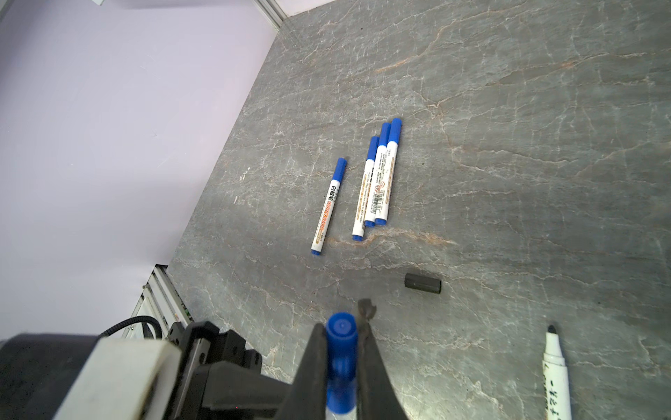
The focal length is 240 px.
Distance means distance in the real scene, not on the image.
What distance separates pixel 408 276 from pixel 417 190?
9.5cm

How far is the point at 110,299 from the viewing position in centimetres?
56.5

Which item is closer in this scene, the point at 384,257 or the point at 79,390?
the point at 79,390

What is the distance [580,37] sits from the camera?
0.770 ft

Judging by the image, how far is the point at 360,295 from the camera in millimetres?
280

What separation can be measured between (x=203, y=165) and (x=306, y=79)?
351 mm

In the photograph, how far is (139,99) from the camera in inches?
20.14

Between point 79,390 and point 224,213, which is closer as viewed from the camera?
point 79,390

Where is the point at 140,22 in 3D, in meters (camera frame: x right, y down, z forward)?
(-0.417, -0.351, 0.490)

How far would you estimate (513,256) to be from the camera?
0.211 metres

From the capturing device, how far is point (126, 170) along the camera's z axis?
20.57 inches

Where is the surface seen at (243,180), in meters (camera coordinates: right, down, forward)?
(-0.209, -0.045, 0.509)

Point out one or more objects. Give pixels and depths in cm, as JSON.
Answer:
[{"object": "black cap", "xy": [423, 283], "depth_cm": 23.4}, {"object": "single capped pen", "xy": [328, 207], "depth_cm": 33.5}]

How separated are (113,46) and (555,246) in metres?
0.764

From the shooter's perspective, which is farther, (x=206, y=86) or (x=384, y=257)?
(x=206, y=86)

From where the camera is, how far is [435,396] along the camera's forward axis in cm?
21.1

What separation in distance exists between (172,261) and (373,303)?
1.788ft

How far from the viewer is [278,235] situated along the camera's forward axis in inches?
15.46
